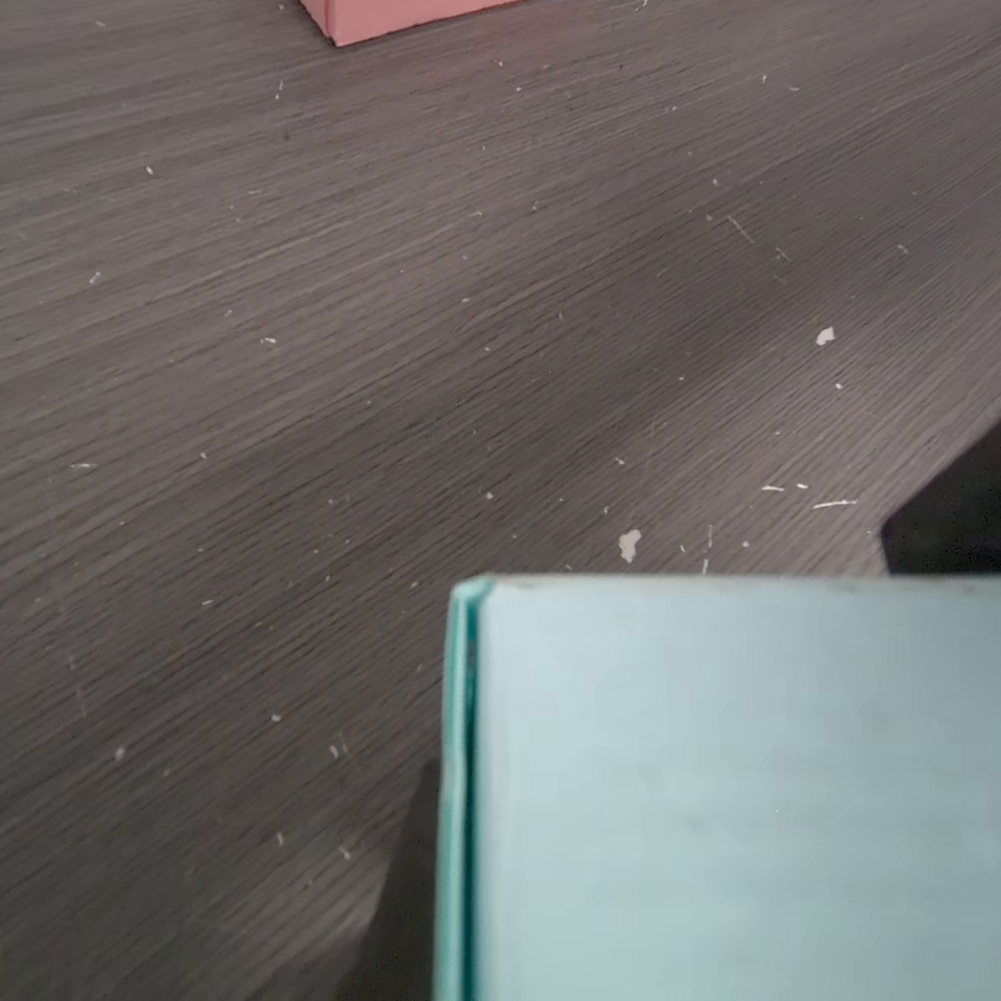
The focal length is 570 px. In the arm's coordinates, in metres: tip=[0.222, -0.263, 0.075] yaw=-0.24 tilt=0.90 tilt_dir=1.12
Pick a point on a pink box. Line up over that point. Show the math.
Pink box: pixel (367, 23)
Where the gripper would land: (407, 775)
Offset right in the picture ≈ -0.028 m
Offset up in the picture ≈ 0.254 m
Picture right, in the arm's axes = (cos(yaw), sin(yaw)) = (cos(-0.24), sin(-0.24)) = (0.971, -0.238)
Picture up, in the arm's axes = (-sin(yaw), cos(yaw)) = (0.238, 0.971)
Move = offset right * picture right + offset up * picture up = -0.028 * (0.971, -0.238) + 0.254 * (0.238, 0.971) = (0.033, 0.253) m
New position = tip + move = (0.222, -0.263) + (0.033, 0.253) = (0.255, -0.010) m
Distance to move = sqrt(0.033^2 + 0.253^2) = 0.255 m
Lined up already (within 0.02 m)? 0.255 >= 0.02, so no
